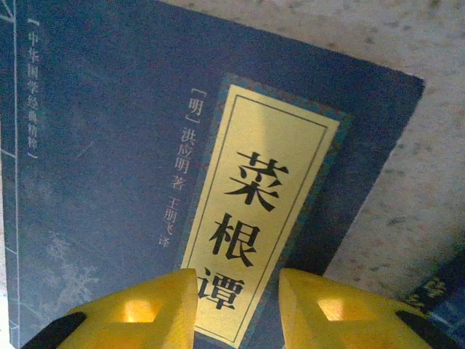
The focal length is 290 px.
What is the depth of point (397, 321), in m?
0.059
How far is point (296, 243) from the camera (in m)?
0.087
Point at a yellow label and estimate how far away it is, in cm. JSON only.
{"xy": [272, 145], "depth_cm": 7.8}
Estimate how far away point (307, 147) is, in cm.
7.7
